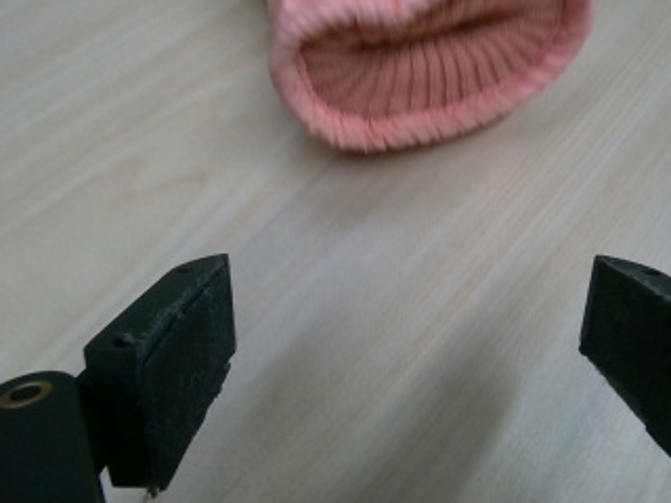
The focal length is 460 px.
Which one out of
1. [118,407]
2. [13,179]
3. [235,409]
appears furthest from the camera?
[13,179]

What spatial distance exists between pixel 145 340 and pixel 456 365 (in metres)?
0.086

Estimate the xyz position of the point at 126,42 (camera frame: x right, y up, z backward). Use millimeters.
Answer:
(-78, 79, -177)

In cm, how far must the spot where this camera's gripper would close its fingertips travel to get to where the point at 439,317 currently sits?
2.2

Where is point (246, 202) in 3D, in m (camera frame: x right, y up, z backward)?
(-0.028, 0.015, -0.145)

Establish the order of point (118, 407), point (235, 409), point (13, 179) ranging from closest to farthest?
point (118, 407) → point (235, 409) → point (13, 179)

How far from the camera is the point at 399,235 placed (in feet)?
0.456

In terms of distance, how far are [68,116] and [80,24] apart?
1.85 inches

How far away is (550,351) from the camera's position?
0.402 ft

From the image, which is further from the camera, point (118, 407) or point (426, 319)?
point (426, 319)

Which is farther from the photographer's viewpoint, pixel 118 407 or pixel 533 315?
pixel 533 315

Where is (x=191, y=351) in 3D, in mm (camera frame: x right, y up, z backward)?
(-22, -15, -72)

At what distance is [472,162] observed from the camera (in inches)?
5.90

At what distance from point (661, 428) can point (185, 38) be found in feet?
0.621

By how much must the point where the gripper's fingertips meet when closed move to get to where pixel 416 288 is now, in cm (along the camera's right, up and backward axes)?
(0.6, -0.3, -1.9)

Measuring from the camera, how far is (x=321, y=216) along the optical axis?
0.467 feet

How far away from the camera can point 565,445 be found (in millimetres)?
112

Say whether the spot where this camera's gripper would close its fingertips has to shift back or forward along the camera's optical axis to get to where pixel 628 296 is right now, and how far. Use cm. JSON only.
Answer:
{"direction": "back", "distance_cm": 3.5}

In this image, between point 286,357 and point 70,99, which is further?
point 70,99

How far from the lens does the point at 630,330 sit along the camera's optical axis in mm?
77

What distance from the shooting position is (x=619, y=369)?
81 mm

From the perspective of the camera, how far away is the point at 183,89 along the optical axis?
16.6 cm

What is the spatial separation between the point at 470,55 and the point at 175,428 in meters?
0.126

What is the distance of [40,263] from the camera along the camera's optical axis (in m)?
0.138

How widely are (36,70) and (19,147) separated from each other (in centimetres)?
3.5

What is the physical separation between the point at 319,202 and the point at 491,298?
6.0 cm

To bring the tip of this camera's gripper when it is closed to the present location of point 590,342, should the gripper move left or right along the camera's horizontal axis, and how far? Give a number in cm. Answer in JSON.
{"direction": "right", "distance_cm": 3.4}
